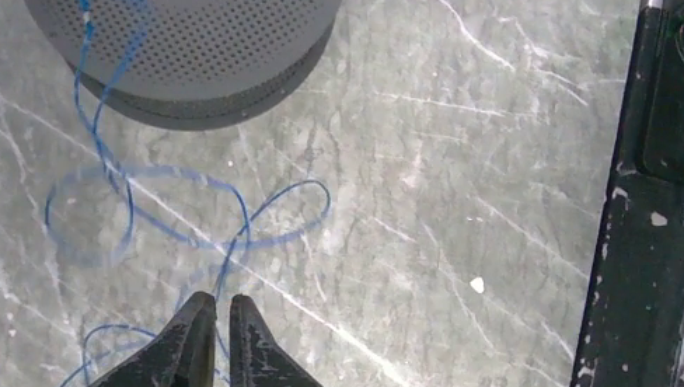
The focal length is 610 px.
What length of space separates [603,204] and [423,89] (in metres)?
0.14

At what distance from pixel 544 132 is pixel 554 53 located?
0.186ft

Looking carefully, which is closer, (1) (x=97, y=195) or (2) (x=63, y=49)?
(2) (x=63, y=49)

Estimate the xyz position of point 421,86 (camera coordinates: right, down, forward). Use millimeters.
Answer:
(52, -72, 432)

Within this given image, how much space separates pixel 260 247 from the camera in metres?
0.40

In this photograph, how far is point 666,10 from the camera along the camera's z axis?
46.4cm

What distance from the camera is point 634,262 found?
1.426 ft

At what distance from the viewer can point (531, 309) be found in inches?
16.49

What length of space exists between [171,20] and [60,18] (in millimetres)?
64

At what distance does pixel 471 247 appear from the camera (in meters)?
0.42

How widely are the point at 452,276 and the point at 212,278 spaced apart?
0.519ft

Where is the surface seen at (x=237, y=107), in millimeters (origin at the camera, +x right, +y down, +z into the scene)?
(-67, -54, 383)

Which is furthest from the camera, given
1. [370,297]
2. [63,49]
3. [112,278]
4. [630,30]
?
[630,30]

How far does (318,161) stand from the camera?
411mm

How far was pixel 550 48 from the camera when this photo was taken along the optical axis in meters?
0.45

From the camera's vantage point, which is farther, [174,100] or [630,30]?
[630,30]

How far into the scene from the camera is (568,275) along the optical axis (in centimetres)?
42.7

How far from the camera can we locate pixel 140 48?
1.104 ft

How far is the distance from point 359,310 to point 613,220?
0.18 metres

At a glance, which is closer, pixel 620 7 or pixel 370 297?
pixel 370 297

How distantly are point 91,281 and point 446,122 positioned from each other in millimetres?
260

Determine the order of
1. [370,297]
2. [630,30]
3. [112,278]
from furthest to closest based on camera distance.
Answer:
[630,30] → [370,297] → [112,278]

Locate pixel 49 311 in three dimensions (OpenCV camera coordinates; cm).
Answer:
(-18.9, 7.6, 36.5)
